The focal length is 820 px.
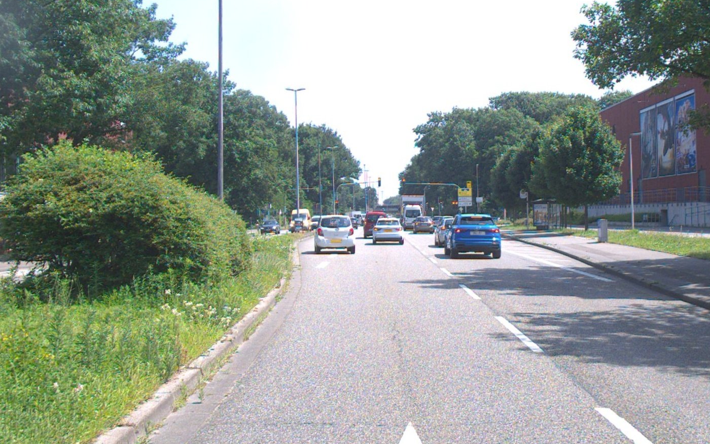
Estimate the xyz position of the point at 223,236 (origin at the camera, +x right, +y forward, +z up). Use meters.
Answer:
(-2.02, 12.79, -0.21)

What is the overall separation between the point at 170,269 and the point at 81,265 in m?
1.80

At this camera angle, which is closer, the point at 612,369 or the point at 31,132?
the point at 612,369

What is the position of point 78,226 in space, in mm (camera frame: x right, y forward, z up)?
(-3549, 10787, -46)

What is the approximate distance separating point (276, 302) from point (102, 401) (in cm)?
827

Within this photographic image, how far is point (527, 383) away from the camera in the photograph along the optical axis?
7.39 m

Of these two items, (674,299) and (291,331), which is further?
(674,299)

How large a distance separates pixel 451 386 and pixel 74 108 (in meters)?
31.6

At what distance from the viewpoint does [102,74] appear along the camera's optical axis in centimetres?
3991

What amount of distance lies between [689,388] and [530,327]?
3.92 meters

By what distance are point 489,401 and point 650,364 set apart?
2624 millimetres

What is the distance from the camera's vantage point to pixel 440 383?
24.8 feet

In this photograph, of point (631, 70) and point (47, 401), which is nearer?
point (47, 401)

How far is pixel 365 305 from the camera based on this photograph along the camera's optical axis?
13.9m

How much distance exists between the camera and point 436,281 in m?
18.8

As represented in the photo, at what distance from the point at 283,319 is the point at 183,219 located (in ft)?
6.67

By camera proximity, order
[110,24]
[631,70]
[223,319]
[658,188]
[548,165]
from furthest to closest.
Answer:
[658,188]
[548,165]
[110,24]
[631,70]
[223,319]

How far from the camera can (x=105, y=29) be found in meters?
40.5

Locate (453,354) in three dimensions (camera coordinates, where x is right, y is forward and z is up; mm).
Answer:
(1081, 8932, -1379)

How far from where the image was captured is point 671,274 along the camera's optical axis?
63.5 ft

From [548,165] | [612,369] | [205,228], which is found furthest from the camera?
[548,165]

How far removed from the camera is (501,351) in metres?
9.11

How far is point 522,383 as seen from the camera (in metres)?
7.34
